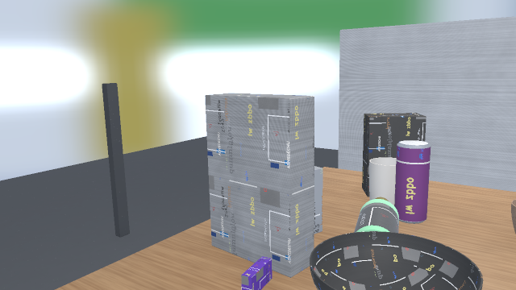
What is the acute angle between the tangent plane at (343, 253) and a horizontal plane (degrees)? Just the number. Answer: 64
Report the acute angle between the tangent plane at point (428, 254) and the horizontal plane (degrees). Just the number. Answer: 70
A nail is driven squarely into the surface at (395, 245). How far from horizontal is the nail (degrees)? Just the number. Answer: 18
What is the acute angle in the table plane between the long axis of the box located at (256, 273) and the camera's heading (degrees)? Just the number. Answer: 28
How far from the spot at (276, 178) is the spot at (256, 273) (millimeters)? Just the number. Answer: 116
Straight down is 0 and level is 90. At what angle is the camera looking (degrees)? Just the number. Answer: 79
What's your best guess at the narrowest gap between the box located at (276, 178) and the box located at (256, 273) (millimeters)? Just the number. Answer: 17
